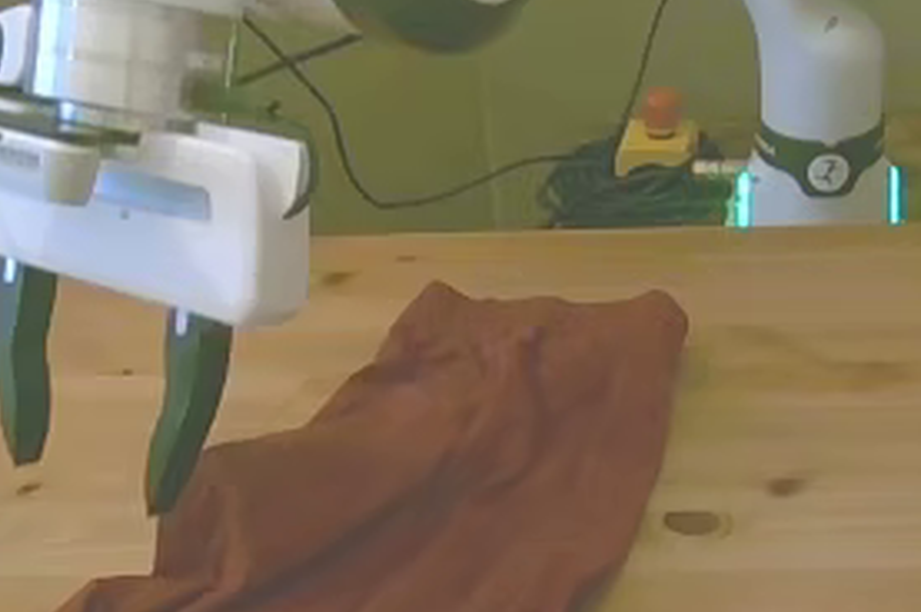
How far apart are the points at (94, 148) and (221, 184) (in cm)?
6.3
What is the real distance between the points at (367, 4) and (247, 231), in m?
0.107
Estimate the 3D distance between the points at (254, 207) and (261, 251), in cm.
1.8
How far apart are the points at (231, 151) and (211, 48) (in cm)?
5.5
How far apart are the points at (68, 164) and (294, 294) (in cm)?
12.3
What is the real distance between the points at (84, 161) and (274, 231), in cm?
10.4
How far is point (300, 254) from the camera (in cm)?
56.3
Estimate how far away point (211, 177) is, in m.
0.544
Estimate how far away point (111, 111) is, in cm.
54.4
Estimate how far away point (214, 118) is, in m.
0.560
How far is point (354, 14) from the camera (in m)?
0.564
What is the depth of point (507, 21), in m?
0.577
